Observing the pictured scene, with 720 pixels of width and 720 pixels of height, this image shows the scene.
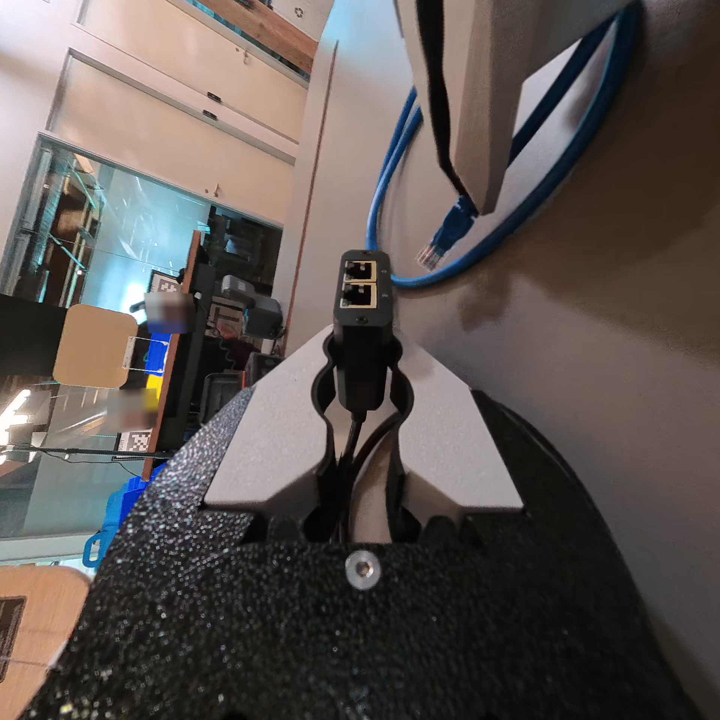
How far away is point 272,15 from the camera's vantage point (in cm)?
261.5

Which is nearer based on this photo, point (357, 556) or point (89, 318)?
point (357, 556)

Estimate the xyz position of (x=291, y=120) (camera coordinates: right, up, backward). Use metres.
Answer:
(-0.930, 3.253, -4.103)

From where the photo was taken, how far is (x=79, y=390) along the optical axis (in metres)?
3.04

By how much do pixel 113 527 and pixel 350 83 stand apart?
215.7 centimetres

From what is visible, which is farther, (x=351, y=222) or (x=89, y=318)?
(x=89, y=318)

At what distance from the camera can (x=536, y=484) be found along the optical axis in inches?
2.66

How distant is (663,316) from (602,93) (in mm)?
79

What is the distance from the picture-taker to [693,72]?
0.276 feet

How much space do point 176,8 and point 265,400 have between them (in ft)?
18.74

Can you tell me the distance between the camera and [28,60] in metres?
2.85

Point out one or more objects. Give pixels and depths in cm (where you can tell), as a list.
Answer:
- black lead [352,436]: 16.6 cm
- blue ethernet plug [444,241]: 13.3 cm
- grey table [584,389]: 9.3 cm
- black ethernet switch [364,308]: 10.8 cm
- blue ethernet cord [545,195]

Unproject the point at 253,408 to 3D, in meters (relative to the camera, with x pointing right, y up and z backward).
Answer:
(-0.031, -0.014, -0.087)

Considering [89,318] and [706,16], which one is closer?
[706,16]

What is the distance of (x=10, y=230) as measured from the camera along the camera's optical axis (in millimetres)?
2743

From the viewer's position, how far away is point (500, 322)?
0.12 m

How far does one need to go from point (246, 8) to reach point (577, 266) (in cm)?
390.8

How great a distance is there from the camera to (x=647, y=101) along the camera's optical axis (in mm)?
93
